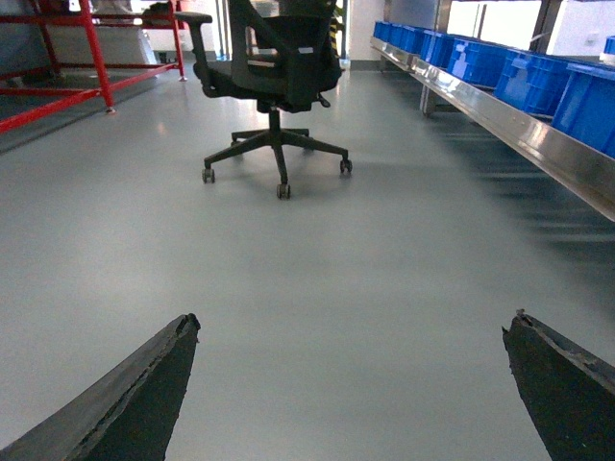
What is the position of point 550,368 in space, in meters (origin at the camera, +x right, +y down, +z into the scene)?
(0.049, 0.027, 0.081)

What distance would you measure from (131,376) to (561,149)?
1133mm

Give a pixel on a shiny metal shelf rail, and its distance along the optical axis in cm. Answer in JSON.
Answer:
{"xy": [519, 124], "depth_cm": 115.9}

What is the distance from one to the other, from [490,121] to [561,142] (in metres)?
0.405

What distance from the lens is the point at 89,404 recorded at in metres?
0.070

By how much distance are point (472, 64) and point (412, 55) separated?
926mm

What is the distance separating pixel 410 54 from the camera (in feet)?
8.036

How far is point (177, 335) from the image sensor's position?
9.2 cm

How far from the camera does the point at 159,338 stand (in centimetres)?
9.0

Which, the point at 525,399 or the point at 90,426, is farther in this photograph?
the point at 525,399

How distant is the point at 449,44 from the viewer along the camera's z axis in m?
1.930

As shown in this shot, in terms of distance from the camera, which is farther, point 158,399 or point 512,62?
point 512,62

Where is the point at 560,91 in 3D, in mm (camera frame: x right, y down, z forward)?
(746, -447, 1164)

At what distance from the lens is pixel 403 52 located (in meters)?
2.651

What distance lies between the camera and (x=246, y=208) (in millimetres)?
1454

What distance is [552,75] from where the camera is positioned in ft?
3.745

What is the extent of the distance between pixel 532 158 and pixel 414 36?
1.785 meters

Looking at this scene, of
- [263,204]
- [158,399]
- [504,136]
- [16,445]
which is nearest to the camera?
[16,445]
